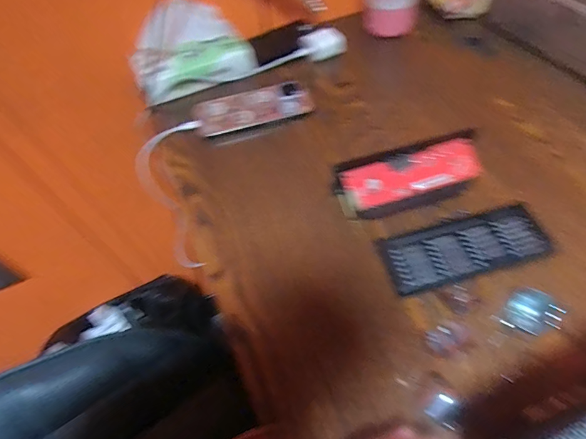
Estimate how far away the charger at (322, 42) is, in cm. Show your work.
Edge pixels: (304, 51), (345, 36)
Real size: about 6.5 cm
Apparent size = sqrt((345 - 304)^2 + (51 - 36)^2) = 44 px
Focal length: about 370 px
Depth = focal length * real size / apparent size = 370 * 6.5 / 44 = 54.7 cm
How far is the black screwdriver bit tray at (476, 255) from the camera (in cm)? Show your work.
Edge pixels: (387, 272), (542, 227)
Real size: about 15.2 cm
Apparent size = sqrt((542 - 387)^2 + (272 - 227)^2) = 161 px
Depth = focal length * real size / apparent size = 370 * 15.2 / 161 = 34.9 cm
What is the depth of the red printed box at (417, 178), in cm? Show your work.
Edge pixels: (339, 201), (478, 158)
Real size: about 14.7 cm
Apparent size = sqrt((478 - 339)^2 + (201 - 158)^2) = 145 px
Depth = focal length * real size / apparent size = 370 * 14.7 / 145 = 37.5 cm
